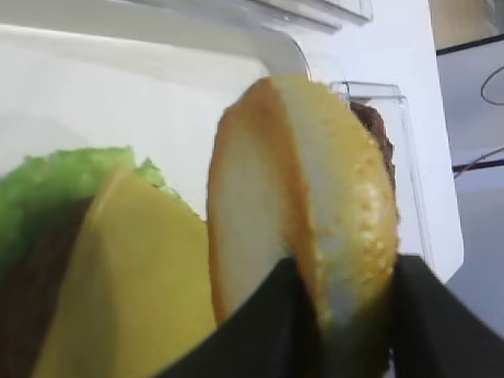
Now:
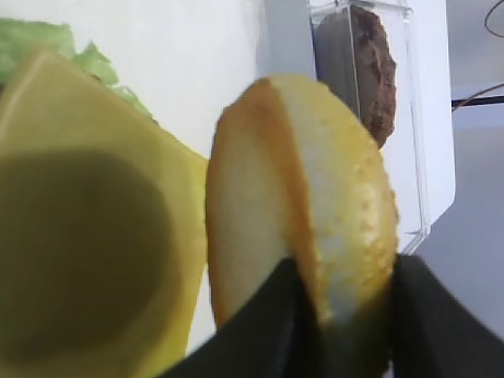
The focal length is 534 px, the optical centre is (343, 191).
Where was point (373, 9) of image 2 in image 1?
[370, 102]
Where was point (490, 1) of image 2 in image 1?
[484, 72]
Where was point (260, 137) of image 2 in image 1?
moved
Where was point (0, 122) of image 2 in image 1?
[90, 226]
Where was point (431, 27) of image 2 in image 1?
[426, 105]
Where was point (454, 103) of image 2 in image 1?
[455, 168]
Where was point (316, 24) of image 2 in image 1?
hidden
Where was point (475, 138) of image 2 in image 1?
[482, 200]
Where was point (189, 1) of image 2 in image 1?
[216, 110]
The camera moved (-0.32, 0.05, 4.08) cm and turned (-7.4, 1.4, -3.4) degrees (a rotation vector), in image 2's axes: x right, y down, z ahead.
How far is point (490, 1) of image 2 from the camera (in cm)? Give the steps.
Same point in image 1: (484, 72)
Lens distortion: small
Without the rotation = (484, 72) rotated by (7.4, -1.4, 3.4) degrees = (484, 7)
Shift in x = 484 - 490 = -6 px, too small to triangulate
Estimated depth ≈ 146.0 cm
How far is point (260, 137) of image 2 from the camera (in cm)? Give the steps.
Same point in image 1: it moved, so can't triangulate
Estimated depth ≈ 12.4 cm
